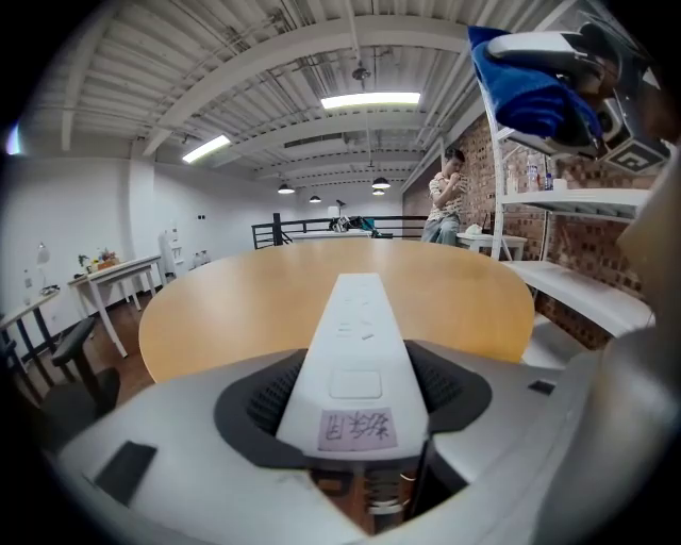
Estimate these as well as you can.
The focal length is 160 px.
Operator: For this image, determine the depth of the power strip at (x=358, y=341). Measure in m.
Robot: I'd estimate 0.100m.
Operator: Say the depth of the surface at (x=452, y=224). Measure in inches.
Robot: The depth is 48.7in.
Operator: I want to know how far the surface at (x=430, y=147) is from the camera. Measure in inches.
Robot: 110.5in or so.
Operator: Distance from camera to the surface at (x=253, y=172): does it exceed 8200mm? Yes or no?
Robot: No
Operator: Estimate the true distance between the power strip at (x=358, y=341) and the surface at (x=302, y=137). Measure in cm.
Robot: It comes to 353.3cm.
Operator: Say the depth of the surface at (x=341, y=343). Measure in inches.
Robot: Approximately 3.9in.
